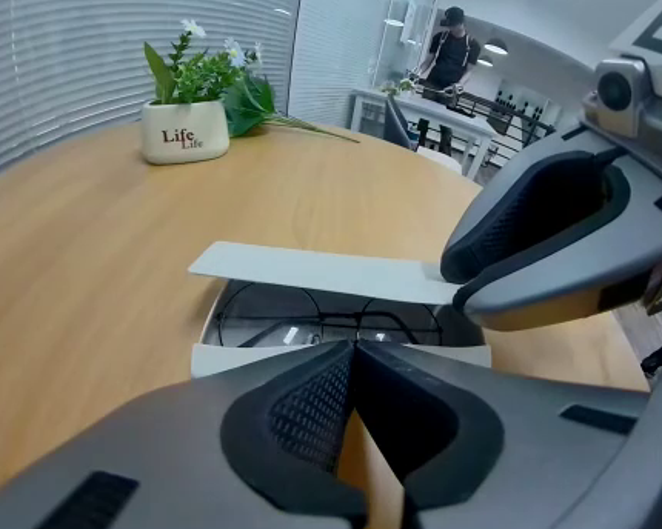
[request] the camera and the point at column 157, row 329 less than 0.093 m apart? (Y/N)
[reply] N
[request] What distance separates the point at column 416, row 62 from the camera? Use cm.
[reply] 224.7 cm
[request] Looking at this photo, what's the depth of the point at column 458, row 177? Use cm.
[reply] 39.1 cm
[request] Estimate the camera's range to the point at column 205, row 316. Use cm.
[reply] 14.0 cm
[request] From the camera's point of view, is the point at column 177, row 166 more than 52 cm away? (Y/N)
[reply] N
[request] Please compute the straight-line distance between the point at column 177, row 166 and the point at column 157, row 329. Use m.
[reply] 0.239 m
